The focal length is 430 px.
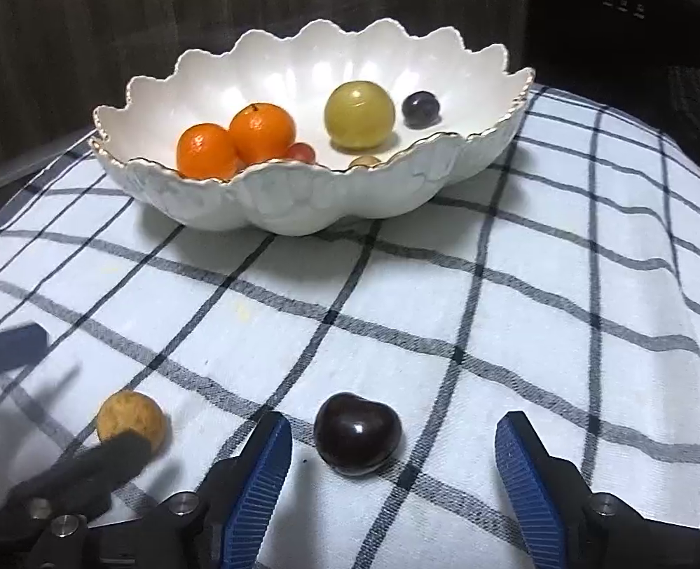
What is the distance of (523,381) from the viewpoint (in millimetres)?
154

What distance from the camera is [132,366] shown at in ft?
0.576

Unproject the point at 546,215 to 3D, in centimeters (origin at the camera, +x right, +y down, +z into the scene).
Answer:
(11.2, -4.1, 22.9)

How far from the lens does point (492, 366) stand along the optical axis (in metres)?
0.161

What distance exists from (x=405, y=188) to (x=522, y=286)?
71mm

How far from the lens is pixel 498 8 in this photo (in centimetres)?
56.5

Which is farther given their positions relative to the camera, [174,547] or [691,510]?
[691,510]

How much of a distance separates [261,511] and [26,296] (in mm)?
228

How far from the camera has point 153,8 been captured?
1.501 feet

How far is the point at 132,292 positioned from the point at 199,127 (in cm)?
10.5

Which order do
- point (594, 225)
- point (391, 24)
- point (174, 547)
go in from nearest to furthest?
1. point (174, 547)
2. point (594, 225)
3. point (391, 24)

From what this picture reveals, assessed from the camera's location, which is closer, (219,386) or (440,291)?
(219,386)

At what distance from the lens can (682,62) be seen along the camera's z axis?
1.013ft

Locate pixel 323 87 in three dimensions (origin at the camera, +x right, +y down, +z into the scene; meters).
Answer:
(-0.026, -0.174, 0.353)

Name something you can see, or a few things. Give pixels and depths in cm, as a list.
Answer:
- yellow-green fruit [358, 115]: 25.9 cm
- white scalloped bowl [219, 83]: 33.6 cm
- dark cherry-like fruit [356, 434]: 12.7 cm
- dark plum [420, 109]: 29.3 cm
- checked cloth [527, 310]: 18.0 cm
- small tan round fruit [130, 416]: 13.4 cm

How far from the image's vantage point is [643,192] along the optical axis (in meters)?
0.236

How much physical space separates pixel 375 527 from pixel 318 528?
1.8 cm

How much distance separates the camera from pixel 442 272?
0.666 ft
